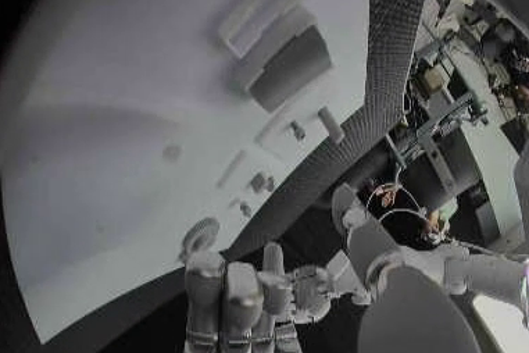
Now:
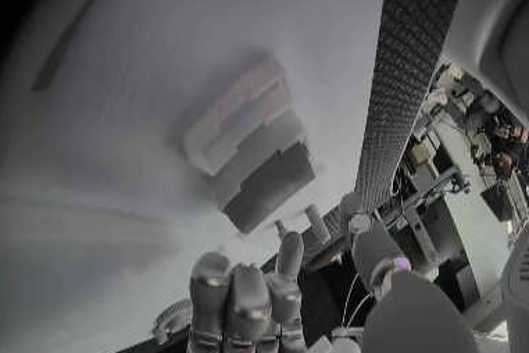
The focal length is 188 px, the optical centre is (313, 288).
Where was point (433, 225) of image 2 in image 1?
[451, 154]
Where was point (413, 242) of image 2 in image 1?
[430, 170]
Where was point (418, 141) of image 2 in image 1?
[430, 65]
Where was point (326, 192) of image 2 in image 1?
[339, 97]
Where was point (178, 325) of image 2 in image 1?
[204, 244]
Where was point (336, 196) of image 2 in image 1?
[349, 104]
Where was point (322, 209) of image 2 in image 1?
[336, 118]
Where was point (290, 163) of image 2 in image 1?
[307, 44]
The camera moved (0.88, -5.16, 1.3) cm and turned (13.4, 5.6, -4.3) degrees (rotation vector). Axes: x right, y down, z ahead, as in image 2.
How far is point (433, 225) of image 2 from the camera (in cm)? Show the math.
Same point in image 1: (451, 154)
Lens distortion: too large to triangulate
Depth ≈ 108.3 cm
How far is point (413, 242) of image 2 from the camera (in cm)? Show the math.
Same point in image 1: (430, 170)
Lens distortion: too large to triangulate
Depth ≈ 112.0 cm
